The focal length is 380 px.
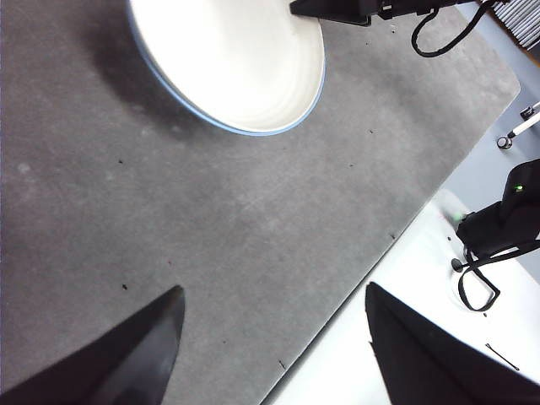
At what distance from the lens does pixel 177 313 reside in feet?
0.37

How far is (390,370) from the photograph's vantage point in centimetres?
10.1

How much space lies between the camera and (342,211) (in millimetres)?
479

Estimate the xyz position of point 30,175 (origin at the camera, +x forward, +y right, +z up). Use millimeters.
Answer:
(334, -213, 24)

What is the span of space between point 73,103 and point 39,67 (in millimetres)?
50

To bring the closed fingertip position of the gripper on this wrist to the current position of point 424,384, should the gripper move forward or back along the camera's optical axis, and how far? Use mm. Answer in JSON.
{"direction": "back", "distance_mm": 41}

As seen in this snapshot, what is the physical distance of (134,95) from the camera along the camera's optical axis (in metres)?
0.41

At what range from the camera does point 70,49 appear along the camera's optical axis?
0.41m

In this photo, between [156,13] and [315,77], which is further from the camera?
[315,77]

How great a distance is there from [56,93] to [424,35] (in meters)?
0.68

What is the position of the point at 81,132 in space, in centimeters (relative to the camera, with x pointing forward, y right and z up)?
(37.1, -18.7, 6.8)

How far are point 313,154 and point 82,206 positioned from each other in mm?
278

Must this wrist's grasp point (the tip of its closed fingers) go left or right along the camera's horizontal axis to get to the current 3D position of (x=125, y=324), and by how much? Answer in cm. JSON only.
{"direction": "left", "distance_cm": 3.8}

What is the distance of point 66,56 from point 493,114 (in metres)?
0.73

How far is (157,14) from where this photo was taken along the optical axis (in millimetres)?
329

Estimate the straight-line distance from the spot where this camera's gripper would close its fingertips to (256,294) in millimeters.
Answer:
266

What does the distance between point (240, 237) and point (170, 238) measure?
0.237ft

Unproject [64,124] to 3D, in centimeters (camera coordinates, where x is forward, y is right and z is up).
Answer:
(36.6, -20.1, 7.5)

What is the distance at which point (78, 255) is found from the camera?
326 mm

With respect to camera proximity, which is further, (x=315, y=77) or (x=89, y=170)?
(x=315, y=77)

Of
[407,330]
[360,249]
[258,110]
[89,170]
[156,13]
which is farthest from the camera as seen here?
[360,249]

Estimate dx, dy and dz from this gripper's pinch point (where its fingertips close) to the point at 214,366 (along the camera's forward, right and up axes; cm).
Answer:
(21.3, -5.5, -11.3)

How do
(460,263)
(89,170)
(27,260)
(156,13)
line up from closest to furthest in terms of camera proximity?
(27,260) → (156,13) → (89,170) → (460,263)

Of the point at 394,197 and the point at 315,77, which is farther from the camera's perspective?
the point at 394,197

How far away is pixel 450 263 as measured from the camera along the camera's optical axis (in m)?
0.52

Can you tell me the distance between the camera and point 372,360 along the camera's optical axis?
40.5cm

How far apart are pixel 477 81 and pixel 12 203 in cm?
81.6
